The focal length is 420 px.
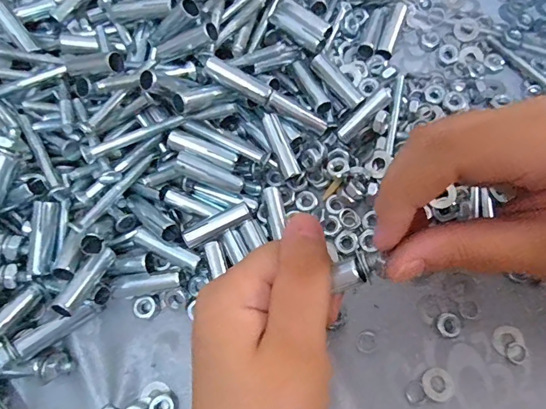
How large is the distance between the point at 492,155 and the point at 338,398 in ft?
0.487

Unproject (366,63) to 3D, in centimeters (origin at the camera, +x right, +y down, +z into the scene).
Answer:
(6.2, -9.1, 27.1)

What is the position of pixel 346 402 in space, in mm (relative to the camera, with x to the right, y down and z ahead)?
(39, 103, 212)

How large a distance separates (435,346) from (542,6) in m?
0.251

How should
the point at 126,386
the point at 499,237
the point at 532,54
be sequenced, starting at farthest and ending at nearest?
the point at 532,54 → the point at 126,386 → the point at 499,237

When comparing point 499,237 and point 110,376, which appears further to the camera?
point 110,376

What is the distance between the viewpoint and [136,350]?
231 mm

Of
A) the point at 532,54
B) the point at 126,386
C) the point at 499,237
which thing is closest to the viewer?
the point at 499,237

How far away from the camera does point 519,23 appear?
28.0 cm

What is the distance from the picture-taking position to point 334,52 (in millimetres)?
278

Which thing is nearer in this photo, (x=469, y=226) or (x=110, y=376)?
(x=469, y=226)

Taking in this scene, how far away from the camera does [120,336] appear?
9.24 inches

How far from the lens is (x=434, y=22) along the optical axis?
0.938ft

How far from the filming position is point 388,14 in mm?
280

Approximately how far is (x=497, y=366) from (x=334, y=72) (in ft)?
0.626

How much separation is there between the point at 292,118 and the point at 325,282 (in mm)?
124

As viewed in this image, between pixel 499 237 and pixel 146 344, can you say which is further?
pixel 146 344

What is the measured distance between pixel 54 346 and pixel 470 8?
0.347 m

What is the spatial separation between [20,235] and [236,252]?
0.116 m

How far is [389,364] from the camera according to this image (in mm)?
218

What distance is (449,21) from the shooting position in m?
0.284

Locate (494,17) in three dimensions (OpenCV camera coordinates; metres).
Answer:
(0.156, -0.131, 0.286)

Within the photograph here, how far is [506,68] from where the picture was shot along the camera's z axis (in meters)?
0.270
